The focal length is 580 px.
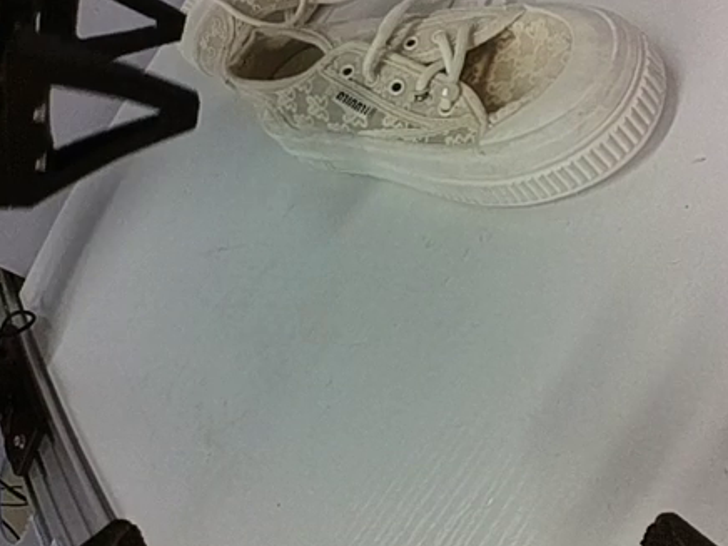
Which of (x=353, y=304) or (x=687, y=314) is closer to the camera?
(x=687, y=314)

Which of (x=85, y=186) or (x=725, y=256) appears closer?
(x=725, y=256)

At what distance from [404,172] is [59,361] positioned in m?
0.403

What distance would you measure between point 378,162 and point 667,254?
6.34 inches

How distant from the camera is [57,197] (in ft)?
2.124

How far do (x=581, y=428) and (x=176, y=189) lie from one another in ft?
1.259

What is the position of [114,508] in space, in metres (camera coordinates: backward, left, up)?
(-0.381, 0.189, -0.176)

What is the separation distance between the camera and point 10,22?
0.637 ft

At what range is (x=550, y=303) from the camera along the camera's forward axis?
0.246m

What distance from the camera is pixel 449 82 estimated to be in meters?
0.255

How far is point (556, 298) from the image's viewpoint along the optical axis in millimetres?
246

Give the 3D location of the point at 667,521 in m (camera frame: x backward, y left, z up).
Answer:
(-0.085, -0.052, -0.044)

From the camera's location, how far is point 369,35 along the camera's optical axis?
0.934 feet

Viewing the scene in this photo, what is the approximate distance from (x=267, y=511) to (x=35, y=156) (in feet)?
0.714

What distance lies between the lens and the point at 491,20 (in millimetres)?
253

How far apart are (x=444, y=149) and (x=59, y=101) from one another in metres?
0.545

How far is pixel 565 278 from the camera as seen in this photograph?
0.246 meters

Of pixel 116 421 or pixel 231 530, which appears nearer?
pixel 231 530

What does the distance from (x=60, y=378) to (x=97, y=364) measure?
0.075m

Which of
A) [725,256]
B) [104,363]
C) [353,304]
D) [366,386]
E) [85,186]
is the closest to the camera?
[725,256]

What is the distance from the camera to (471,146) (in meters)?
0.248

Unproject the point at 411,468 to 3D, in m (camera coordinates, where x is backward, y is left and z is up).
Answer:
(-0.258, -0.022, -0.091)

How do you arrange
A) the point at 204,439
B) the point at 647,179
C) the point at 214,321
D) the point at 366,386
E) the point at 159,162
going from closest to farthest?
the point at 647,179 < the point at 366,386 < the point at 204,439 < the point at 214,321 < the point at 159,162
